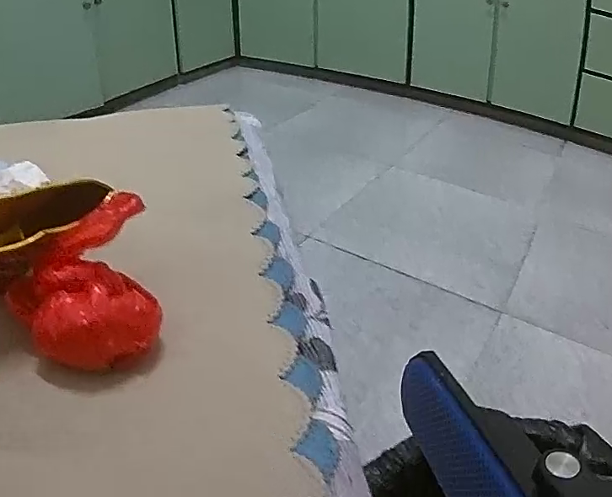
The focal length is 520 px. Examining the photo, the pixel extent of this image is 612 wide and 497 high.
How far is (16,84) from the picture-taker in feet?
5.11

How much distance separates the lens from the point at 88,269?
0.21 metres

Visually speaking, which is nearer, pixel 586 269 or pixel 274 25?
pixel 586 269

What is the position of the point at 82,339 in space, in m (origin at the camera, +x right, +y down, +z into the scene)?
(-0.091, 0.039, 0.199)

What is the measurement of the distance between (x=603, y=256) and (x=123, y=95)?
73.56 inches

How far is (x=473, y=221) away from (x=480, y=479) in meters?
1.33

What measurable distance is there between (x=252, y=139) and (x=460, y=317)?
2.452 ft

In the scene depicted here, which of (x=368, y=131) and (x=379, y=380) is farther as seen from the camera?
(x=368, y=131)

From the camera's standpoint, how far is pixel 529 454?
0.279 feet

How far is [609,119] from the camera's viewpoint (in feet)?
5.65

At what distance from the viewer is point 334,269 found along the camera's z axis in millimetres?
1158

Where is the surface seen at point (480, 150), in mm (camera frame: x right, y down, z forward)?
(629, -330, 1741)

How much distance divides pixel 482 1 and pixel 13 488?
82.41 inches

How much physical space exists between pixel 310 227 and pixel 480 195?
0.55 metres

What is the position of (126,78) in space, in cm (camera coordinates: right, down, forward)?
(-73.2, -70.8, 197.4)

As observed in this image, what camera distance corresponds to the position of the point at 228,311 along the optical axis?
0.824ft

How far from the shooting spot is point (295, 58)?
2378 mm

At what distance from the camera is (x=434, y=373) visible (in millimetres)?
109

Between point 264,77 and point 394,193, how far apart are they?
1231 mm

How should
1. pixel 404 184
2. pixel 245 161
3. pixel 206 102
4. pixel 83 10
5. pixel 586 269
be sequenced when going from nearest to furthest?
pixel 245 161
pixel 586 269
pixel 404 184
pixel 83 10
pixel 206 102

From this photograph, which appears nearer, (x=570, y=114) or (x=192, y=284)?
(x=192, y=284)

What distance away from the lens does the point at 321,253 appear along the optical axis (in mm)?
1211

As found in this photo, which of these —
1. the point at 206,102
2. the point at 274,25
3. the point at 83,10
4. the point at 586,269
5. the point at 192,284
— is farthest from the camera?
the point at 274,25
